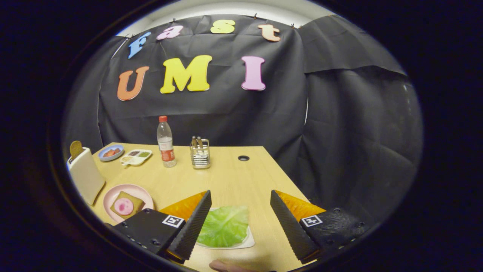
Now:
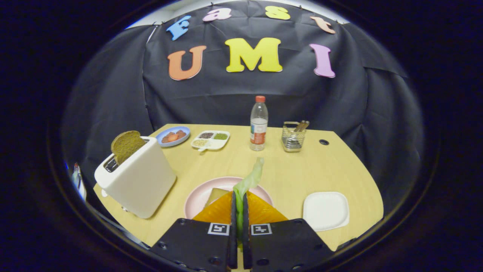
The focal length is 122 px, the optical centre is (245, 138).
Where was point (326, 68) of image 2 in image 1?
[255, 80]
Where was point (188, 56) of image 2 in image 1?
[134, 76]
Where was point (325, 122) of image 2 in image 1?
[258, 138]
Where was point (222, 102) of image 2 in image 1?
[154, 122]
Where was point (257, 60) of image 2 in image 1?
[187, 80]
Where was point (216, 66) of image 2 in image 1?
[153, 87]
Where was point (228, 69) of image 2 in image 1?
[161, 90]
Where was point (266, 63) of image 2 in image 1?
[195, 82]
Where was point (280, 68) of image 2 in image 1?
[207, 87]
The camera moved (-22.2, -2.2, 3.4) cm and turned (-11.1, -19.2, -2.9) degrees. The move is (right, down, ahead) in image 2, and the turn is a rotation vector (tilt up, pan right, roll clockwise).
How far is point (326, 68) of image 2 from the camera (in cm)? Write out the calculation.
Match in image 1: (255, 80)
Lens distortion: too large to triangulate
Depth ~ 54.0 cm
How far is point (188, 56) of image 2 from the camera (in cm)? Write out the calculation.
Match in image 1: (134, 76)
Lens distortion: too large to triangulate
Depth ~ 60.1 cm
